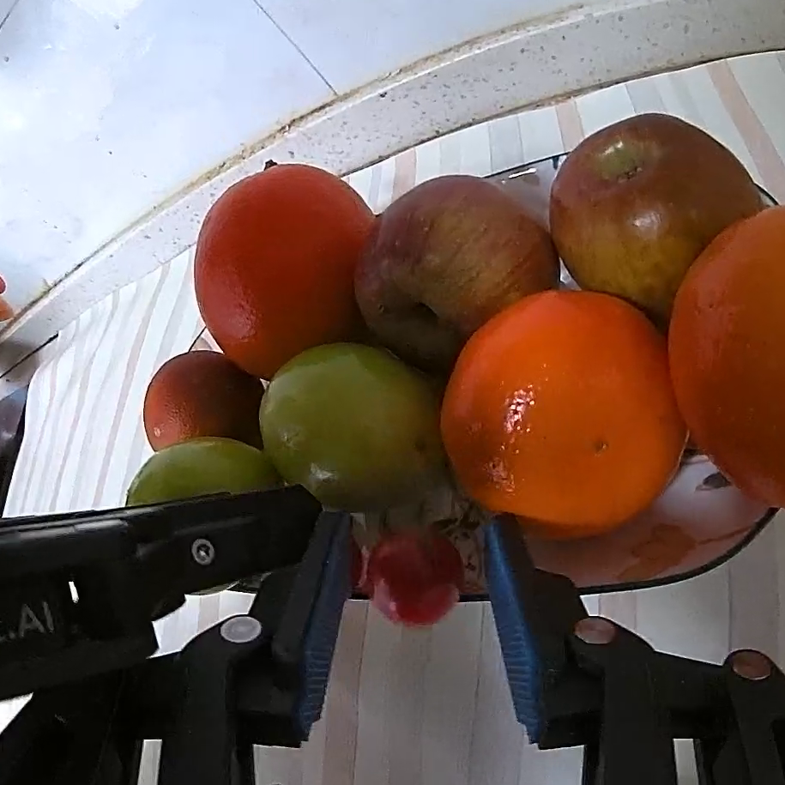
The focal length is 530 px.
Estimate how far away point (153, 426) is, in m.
0.195
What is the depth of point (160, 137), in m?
0.293
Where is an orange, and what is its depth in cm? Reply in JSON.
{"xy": [564, 428], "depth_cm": 11.2}
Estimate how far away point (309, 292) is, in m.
0.174
